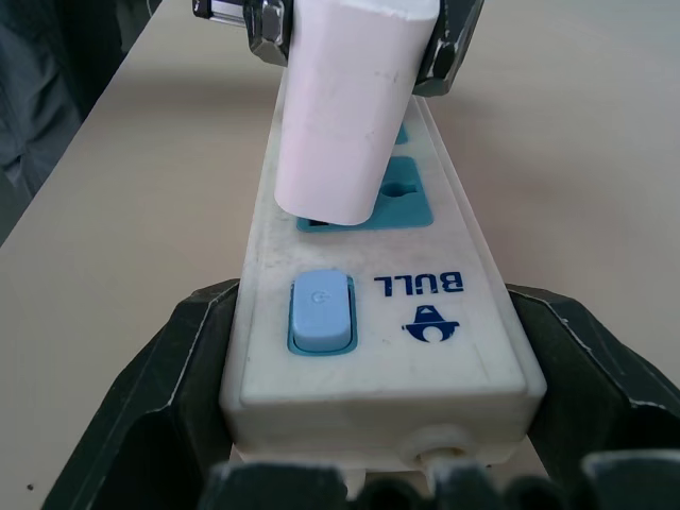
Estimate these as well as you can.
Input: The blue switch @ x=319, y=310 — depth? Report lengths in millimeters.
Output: 77 mm.
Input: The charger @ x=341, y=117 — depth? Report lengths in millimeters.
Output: 76 mm.
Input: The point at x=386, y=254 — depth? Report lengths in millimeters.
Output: 91 mm.
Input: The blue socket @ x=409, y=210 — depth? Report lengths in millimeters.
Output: 101 mm.
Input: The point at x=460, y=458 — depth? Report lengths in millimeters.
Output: 75 mm.
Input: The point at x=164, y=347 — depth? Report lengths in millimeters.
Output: 68 mm.
